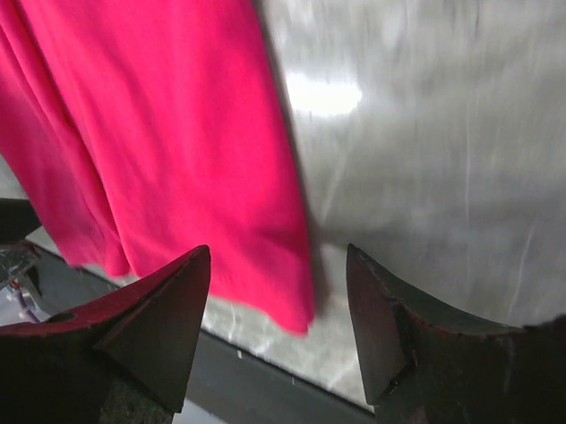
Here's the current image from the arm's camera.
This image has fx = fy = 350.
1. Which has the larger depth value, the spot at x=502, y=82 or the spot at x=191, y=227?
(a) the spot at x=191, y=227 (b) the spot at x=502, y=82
(a) the spot at x=191, y=227
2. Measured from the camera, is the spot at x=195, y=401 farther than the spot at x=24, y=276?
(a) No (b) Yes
(a) No
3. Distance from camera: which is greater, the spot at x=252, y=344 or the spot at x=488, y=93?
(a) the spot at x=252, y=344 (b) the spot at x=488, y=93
(a) the spot at x=252, y=344
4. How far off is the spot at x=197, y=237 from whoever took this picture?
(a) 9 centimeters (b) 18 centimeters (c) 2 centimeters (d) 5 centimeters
(b) 18 centimeters
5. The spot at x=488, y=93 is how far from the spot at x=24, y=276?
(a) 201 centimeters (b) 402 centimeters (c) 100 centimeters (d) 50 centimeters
(d) 50 centimeters
